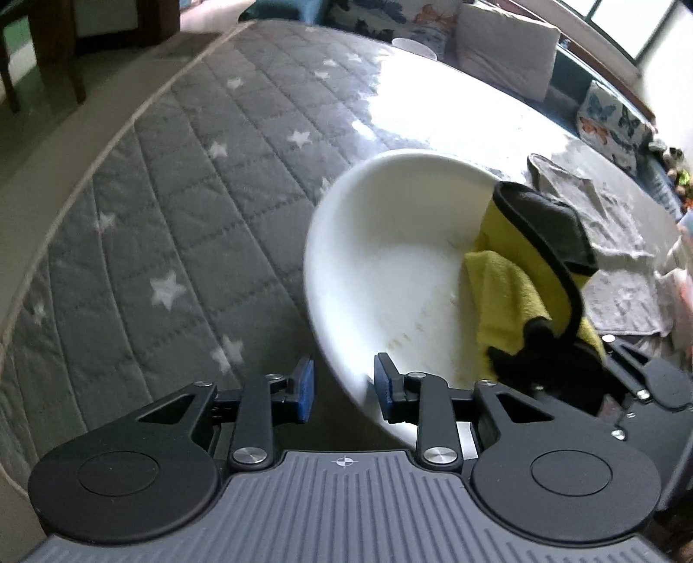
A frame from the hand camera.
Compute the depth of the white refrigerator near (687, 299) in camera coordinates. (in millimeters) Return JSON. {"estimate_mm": null}
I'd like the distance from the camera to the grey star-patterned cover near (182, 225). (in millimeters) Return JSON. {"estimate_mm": 206}
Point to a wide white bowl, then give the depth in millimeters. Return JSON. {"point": [390, 269], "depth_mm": 207}
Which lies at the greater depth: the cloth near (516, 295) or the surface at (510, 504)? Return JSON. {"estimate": "cloth near (516, 295)"}
